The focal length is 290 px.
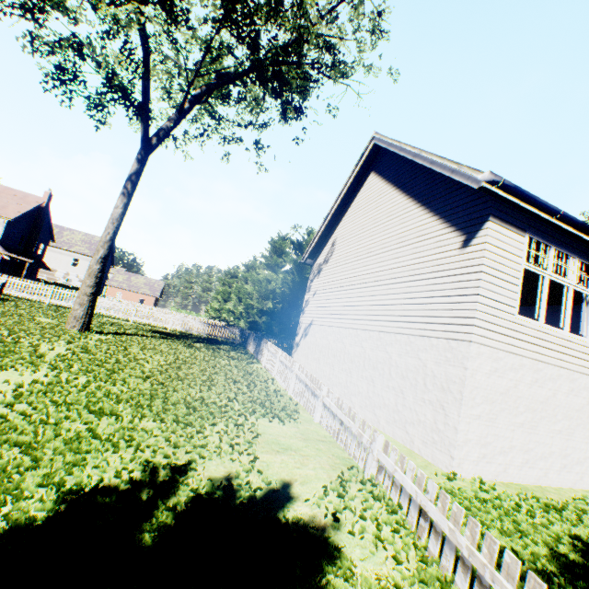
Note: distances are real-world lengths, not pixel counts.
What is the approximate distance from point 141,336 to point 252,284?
25.3 meters

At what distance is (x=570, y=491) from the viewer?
655 centimetres

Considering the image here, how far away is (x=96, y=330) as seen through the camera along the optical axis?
43.6 ft

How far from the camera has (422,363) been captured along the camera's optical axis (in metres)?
7.10

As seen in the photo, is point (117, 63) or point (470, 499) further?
point (117, 63)

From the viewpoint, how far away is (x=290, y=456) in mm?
4918

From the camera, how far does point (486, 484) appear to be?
576 centimetres

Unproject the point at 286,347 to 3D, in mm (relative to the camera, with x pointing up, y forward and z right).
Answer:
(-4969, 27656, -735)

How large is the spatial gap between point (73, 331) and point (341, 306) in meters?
10.5

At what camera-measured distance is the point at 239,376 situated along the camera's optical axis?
33.5 feet

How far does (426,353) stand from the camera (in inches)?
278

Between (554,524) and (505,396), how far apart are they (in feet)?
7.29

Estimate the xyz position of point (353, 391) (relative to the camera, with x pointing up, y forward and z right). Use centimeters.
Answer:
(-310, 941, 190)

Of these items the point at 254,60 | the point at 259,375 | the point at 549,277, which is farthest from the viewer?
the point at 254,60

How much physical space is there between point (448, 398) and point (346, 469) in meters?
2.87

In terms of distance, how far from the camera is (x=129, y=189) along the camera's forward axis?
12875 mm

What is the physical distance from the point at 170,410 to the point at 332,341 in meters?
7.17

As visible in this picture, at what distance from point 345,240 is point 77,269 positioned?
52.7 m

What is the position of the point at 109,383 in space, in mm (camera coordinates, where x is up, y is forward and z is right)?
(-1858, 6160, -3860)

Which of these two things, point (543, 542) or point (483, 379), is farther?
point (483, 379)

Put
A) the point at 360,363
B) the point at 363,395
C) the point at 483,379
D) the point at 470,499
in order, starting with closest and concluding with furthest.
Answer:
the point at 470,499 → the point at 483,379 → the point at 363,395 → the point at 360,363

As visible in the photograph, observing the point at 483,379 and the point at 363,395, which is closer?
the point at 483,379

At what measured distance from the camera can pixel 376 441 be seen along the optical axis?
4637 millimetres
